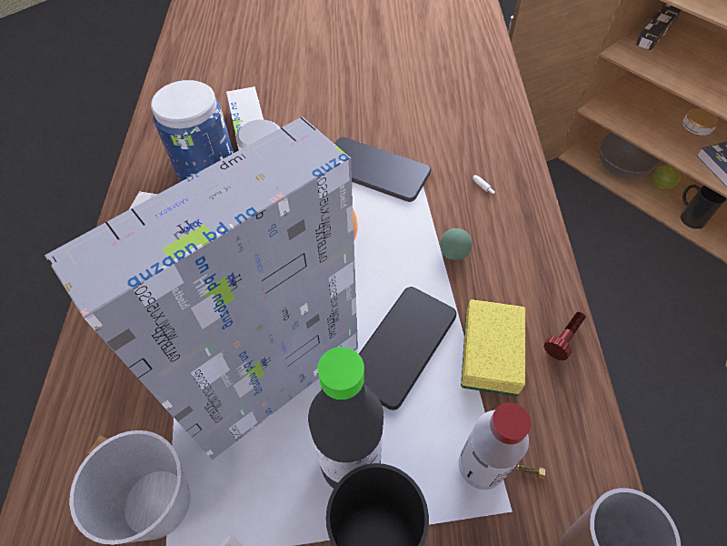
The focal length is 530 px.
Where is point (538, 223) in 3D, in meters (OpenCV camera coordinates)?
(0.232, -0.066, 0.709)

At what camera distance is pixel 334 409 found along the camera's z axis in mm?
369

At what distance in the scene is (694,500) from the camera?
1.181m

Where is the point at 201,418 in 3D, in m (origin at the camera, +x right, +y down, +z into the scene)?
(-0.141, 0.126, 0.465)

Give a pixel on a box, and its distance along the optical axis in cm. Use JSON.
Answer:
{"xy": [227, 282], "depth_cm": 36.3}

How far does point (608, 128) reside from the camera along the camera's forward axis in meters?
1.569

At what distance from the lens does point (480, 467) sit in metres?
0.472

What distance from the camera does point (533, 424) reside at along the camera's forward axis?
55.9cm

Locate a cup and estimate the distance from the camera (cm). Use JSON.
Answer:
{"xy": [130, 490], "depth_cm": 52.0}

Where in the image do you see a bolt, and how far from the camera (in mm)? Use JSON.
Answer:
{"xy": [532, 470], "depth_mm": 526}

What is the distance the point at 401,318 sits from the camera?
62.0 centimetres

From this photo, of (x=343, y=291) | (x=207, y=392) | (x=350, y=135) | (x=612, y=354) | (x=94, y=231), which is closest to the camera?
(x=94, y=231)

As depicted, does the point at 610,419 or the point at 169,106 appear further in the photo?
the point at 169,106

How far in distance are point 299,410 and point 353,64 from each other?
60.5 centimetres

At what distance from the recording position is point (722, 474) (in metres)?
1.210

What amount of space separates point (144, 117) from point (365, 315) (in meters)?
0.495

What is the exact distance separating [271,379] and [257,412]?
0.169 feet

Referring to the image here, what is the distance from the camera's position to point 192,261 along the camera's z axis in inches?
12.80

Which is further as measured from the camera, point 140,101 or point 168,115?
point 140,101

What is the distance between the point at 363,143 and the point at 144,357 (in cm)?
51.5

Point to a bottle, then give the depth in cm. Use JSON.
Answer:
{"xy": [495, 446], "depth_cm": 43.6}
